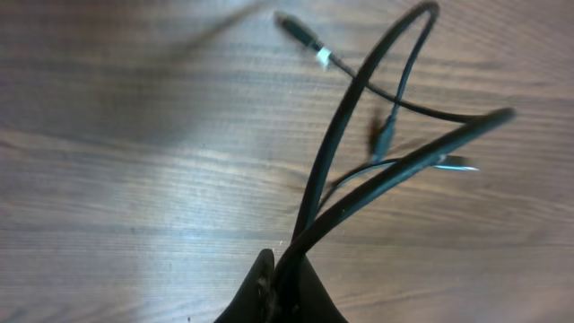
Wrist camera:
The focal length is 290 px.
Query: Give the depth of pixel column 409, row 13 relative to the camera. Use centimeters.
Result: 19.9
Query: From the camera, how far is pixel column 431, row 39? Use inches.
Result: 8.4
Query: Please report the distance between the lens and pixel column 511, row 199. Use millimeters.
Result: 342
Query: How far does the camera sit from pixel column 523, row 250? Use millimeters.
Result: 412
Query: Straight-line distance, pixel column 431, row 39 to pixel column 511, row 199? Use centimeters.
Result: 24.5
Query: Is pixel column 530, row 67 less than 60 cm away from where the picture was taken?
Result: Yes
